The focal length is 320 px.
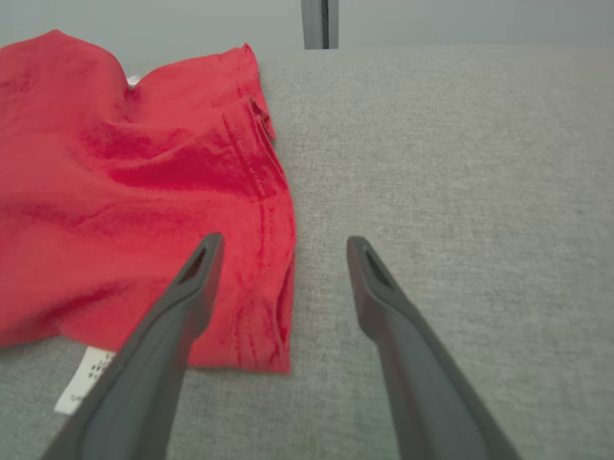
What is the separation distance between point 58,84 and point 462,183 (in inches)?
10.36

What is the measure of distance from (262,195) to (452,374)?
0.109m

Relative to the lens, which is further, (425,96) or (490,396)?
(425,96)

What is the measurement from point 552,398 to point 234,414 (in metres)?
0.100

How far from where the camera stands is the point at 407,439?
62mm

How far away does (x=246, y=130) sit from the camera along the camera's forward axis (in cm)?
14.7

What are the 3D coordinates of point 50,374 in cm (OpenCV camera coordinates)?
(-9.8, 5.6, 11.2)

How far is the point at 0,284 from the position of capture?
0.110 meters

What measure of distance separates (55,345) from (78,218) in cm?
5.6

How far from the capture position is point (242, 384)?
10.6cm

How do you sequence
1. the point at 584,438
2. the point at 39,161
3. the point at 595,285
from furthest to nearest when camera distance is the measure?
the point at 39,161, the point at 595,285, the point at 584,438

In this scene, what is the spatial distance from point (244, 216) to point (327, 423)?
90 millimetres

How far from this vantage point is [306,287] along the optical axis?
0.414 ft

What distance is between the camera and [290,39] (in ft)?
1.864

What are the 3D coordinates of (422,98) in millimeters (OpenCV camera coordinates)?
(77, -89, 213)

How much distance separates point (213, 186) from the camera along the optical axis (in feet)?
0.512

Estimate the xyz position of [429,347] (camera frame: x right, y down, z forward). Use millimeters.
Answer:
(27, 26, 71)

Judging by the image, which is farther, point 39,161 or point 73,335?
point 39,161

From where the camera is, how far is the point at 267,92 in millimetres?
234

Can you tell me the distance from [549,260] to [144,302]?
156 mm

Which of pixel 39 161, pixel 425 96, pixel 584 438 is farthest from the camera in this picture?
pixel 425 96

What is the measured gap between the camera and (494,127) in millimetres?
184

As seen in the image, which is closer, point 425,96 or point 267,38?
point 425,96
